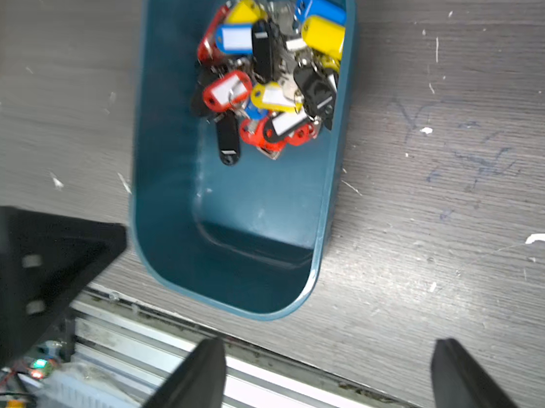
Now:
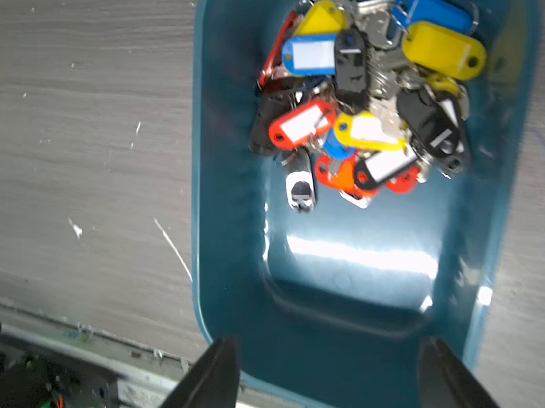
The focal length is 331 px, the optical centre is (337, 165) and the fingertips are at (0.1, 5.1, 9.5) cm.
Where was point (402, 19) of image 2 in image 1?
[299, 14]
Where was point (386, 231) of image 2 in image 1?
[289, 179]
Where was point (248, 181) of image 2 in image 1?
[187, 137]
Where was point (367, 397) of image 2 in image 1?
[257, 304]
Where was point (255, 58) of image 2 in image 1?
[195, 40]
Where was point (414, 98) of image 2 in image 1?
[308, 73]
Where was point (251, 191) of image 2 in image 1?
[189, 146]
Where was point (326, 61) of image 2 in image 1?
[246, 43]
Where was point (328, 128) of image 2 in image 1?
[247, 95]
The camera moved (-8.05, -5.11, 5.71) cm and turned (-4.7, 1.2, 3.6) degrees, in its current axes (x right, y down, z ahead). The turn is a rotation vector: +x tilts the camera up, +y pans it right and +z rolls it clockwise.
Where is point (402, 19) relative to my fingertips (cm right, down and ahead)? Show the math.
Match in image 1: (299, 14)
Lens distortion: small
With the camera's turn undone = (299, 14) rotated by (4.7, -1.2, -3.6) degrees = (279, -18)
Disparity in x = 279 - 402 = -123 px
Pixels from centre = 279 - 337 = -58 px
Depth = (focal length * move right - pixels from centre * move ahead) / disparity = (331 * (-8.05) - (-58) * 5.71) / (-123) = (-2664.55 - (-331.18)) / (-123) = -2333.37 / (-123) = 19.0 cm
Right of the camera ≈ 3.8 cm
Down from the camera ≈ -7.8 cm
Offset = (right, down, depth) - fingertips = (3.8, -7.8, 19.0) - (0.1, 5.1, 9.5) = (3.7, -12.9, 9.5) cm
Between the fingers? no
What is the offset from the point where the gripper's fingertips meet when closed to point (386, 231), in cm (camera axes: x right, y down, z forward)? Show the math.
Match in image 1: (289, 179)
Lens distortion: small
With the camera's turn undone = (289, 179) rotated by (4.7, -1.2, -3.6) degrees = (282, 155)
Disparity in x = 282 - 386 = -104 px
Pixels from centre = 282 - 337 = -55 px
Depth = (focal length * move right - pixels from centre * move ahead) / disparity = (331 * (-8.05) - (-55) * 5.71) / (-104) = (-2664.55 - (-314.05)) / (-104) = -2350.5 / (-104) = 22.6 cm
Right of the camera ≈ 3.4 cm
Down from the camera ≈ 4.2 cm
Offset = (right, down, depth) - fingertips = (3.4, 4.2, 22.6) - (0.1, 5.1, 9.5) = (3.3, -0.9, 13.1) cm
Between the fingers? no
